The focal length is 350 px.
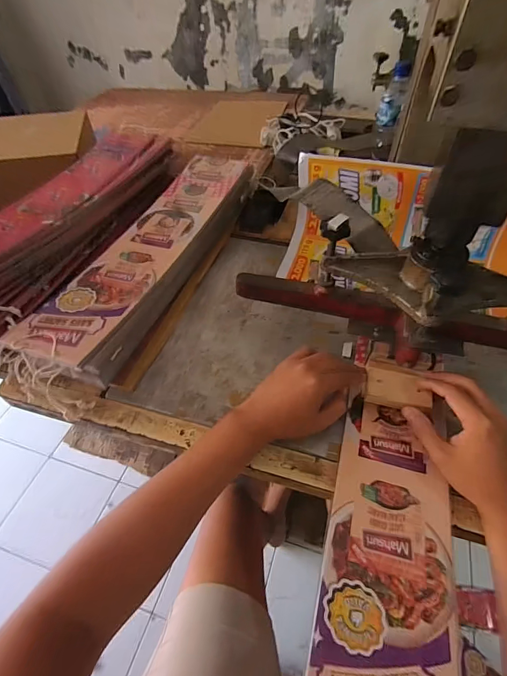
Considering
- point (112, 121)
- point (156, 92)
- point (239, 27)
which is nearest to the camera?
point (112, 121)

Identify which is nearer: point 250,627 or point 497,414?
point 497,414

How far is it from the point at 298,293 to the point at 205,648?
513 millimetres

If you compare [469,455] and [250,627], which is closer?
[469,455]

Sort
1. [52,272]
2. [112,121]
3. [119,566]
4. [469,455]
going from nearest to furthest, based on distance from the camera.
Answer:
[119,566], [469,455], [52,272], [112,121]

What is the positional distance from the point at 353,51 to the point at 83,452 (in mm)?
1938

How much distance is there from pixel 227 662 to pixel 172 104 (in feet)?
4.91

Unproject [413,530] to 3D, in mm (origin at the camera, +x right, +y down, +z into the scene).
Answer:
(169, 204, 362)

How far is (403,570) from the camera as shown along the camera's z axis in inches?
13.41

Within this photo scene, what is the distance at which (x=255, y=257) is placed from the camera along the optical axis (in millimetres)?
671

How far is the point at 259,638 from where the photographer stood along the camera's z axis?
0.52 m

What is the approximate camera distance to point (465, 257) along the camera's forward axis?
0.38 m

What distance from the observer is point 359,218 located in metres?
0.49

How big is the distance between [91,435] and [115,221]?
1031 mm

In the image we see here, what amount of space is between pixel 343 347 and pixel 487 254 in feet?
1.15

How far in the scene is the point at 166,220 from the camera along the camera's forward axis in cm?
64.6

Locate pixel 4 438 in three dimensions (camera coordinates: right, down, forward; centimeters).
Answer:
(-102.9, 41.7, 146.7)

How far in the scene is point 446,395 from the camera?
1.291ft

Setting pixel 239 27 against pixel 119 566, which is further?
pixel 239 27

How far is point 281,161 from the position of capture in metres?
0.79

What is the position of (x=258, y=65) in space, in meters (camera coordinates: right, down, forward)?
(0.026, -1.207, 1.548)

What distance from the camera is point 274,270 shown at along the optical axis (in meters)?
0.65
